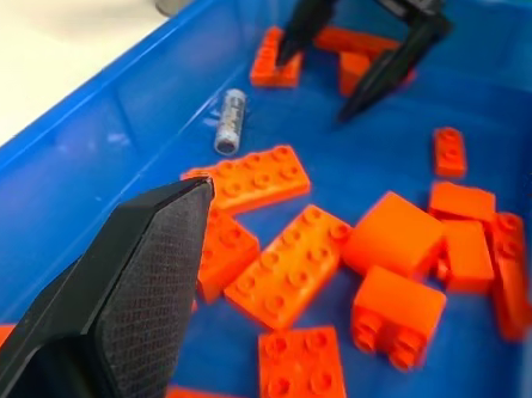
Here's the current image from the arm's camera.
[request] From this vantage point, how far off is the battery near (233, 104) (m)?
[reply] 0.279 m
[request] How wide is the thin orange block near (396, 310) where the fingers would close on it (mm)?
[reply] 30 mm
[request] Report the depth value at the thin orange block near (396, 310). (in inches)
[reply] 6.8 in
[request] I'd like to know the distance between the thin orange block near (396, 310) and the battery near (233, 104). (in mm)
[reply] 160 mm
